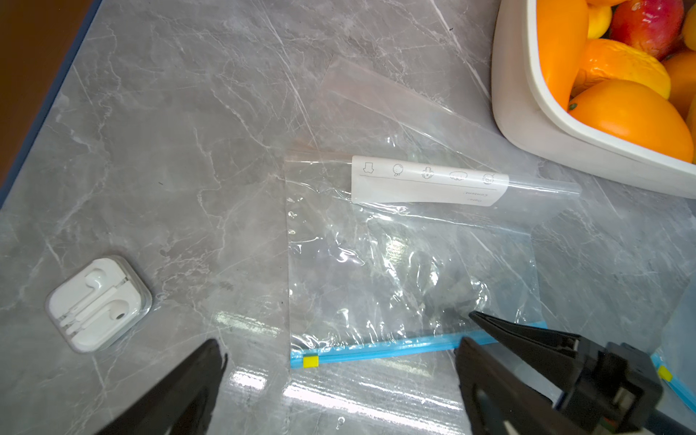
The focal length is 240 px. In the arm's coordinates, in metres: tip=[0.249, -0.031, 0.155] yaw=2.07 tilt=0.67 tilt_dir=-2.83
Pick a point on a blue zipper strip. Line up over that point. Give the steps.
Blue zipper strip: pixel (385, 349)
Going straight down, the gripper lands at: (320, 299)
Gap right in the picture ~ 0.064 m
Gap up in the picture ~ -0.045 m
Picture right, in the arm's axes = (cos(yaw), sin(yaw)) = (cos(2.07), sin(2.07)) = (-0.479, 0.878)
Picture up, in the arm's axes = (-sin(yaw), cos(yaw)) = (-0.878, -0.479)
Move = gap right * picture right + gap up * picture up = 0.064 * (-0.479, 0.878) + (-0.045) * (-0.878, -0.479) = (0.009, 0.078) m
Goal = tip + move = (0.249, -0.031) + (0.009, 0.078) = (0.258, 0.047) m
Distance to move = sqrt(0.009**2 + 0.078**2) = 0.079 m
Lined up already (within 0.02 m)? 0.079 >= 0.02, so no
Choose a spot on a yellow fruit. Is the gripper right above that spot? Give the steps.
Yellow fruit: pixel (620, 107)
Going straight down, the gripper lands at: (320, 299)
Gap right in the picture ~ 0.281 m
Gap up in the picture ~ 0.166 m
Picture right, in the arm's axes = (cos(yaw), sin(yaw)) = (cos(2.07), sin(2.07)) = (-0.479, 0.878)
Picture up, in the arm's axes = (-sin(yaw), cos(yaw)) = (-0.878, -0.479)
Move = gap right * picture right + gap up * picture up = 0.281 * (-0.479, 0.878) + 0.166 * (-0.878, -0.479) = (-0.280, 0.167) m
Goal = tip + move = (0.249, -0.031) + (-0.280, 0.167) = (-0.031, 0.136) m
Distance to move = sqrt((-0.280)**2 + 0.167**2) = 0.326 m
Lined up (within 0.02 m)? 0.326 >= 0.02, so no
